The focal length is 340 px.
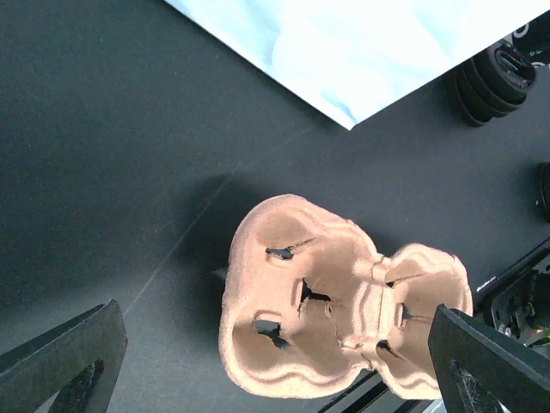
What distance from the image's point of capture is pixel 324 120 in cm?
26.4

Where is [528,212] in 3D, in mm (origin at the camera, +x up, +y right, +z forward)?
(-5, 334, 441)

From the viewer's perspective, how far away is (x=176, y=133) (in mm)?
200

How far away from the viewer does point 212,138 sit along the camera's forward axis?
21.2 cm

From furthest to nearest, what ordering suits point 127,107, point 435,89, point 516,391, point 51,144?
point 435,89 → point 127,107 → point 51,144 → point 516,391

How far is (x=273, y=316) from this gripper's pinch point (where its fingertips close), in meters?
0.13

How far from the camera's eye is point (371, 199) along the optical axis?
0.931 feet

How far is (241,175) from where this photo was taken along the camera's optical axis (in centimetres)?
22.1

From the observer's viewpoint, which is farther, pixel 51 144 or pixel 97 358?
pixel 51 144

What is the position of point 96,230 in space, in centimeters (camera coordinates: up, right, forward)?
(-1.1, -9.2, 17.3)

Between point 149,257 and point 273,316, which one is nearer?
point 149,257

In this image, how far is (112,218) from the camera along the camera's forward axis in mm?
177

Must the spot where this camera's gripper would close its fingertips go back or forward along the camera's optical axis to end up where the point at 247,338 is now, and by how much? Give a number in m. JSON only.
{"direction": "forward", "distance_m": 0.099}

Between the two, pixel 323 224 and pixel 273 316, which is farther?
pixel 273 316

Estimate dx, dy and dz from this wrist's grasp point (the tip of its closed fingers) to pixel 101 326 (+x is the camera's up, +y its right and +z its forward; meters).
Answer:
(0.004, -0.044, -0.012)

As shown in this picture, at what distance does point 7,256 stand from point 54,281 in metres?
0.02

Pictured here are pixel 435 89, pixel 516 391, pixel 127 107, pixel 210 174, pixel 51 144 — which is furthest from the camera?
pixel 435 89

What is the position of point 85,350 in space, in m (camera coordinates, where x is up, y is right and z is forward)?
(-0.033, -0.044, 0.077)

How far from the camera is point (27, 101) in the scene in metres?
0.16

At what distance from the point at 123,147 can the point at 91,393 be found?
0.14 meters

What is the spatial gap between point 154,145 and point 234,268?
86 millimetres

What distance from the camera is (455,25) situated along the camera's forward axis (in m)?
0.17

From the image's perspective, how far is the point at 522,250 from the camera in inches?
16.53

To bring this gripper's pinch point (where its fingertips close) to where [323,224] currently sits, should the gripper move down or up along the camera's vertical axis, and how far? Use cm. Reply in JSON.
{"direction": "up", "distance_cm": 2.4}

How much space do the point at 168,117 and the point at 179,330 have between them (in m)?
0.12

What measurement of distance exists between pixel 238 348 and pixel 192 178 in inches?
3.91

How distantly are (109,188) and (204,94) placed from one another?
0.272 feet
